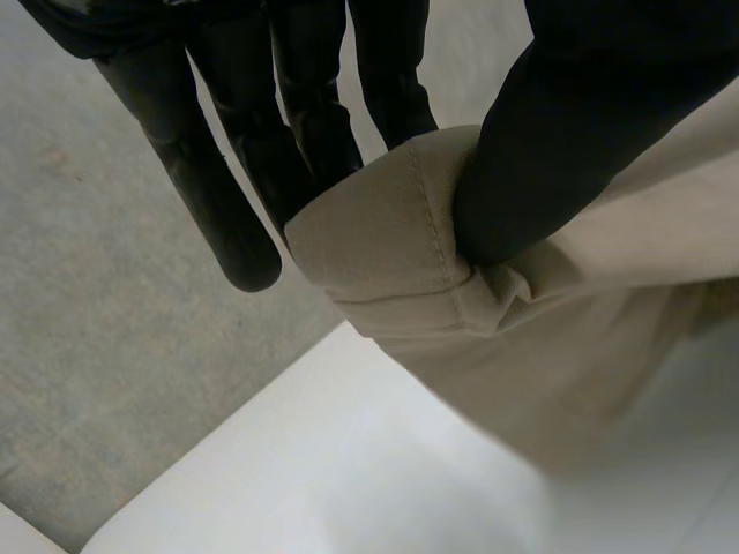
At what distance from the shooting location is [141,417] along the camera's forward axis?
2.048 feet

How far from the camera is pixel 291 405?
58.3 cm

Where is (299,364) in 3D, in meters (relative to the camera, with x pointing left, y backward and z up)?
(0.107, -0.682, -0.125)

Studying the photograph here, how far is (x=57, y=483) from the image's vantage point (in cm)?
59.2

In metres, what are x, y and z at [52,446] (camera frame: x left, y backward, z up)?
(0.415, -0.586, -0.216)

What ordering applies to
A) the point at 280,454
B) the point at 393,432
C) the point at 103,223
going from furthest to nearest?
the point at 103,223 > the point at 280,454 > the point at 393,432

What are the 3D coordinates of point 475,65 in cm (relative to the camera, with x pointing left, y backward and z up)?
(-17.9, -77.1, 36.9)

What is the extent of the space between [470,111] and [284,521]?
67.9 cm

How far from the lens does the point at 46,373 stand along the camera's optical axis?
0.573 meters

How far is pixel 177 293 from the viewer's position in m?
0.624

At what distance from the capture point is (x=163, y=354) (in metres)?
0.626

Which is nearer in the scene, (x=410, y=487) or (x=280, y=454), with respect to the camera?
(x=410, y=487)

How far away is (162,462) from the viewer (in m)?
0.641

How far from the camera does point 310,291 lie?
0.701 meters

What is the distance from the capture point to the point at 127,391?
613 mm

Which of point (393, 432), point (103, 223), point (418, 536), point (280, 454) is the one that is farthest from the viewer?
point (103, 223)

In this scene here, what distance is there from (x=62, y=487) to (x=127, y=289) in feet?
0.909

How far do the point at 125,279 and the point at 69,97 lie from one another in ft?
0.763

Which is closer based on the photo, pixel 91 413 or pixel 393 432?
pixel 393 432

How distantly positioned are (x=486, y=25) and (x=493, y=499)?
2.488 ft

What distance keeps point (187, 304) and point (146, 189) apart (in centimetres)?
16.2

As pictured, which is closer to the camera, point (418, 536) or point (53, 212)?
point (418, 536)

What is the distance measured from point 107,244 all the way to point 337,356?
334 millimetres
